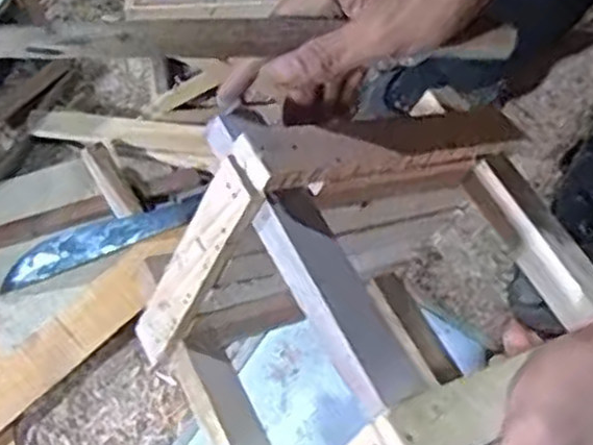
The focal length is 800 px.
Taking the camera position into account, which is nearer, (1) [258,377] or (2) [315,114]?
(2) [315,114]

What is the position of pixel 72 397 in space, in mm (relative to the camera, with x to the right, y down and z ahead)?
(-250, 194, 887)

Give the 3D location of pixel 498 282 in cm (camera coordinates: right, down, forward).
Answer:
(23.1, 6.8, 93.7)

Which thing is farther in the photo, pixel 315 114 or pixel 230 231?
pixel 315 114

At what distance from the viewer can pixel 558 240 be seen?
461 mm

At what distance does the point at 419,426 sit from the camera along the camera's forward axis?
331 millimetres

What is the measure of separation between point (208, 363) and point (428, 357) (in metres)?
0.159

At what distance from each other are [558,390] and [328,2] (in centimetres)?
20.6

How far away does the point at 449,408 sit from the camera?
1.118 ft

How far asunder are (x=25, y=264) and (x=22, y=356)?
113 millimetres

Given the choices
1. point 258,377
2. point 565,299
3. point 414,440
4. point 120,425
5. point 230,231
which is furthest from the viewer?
point 120,425

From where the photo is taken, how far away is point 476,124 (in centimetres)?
46.6

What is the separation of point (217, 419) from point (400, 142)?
0.599ft

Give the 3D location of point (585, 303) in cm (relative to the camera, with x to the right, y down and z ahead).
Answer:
(15.3, 4.2, 43.8)

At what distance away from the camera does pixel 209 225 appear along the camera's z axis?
1.329 feet

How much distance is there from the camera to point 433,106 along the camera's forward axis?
495 mm

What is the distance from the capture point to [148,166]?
991 millimetres

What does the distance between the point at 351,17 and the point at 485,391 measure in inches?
7.34

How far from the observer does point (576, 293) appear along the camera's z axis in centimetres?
44.0

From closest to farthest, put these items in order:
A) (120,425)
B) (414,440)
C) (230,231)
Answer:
1. (414,440)
2. (230,231)
3. (120,425)

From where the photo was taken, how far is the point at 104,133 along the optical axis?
96.6 cm

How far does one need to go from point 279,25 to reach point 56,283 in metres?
0.590

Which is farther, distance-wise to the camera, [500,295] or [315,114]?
[500,295]
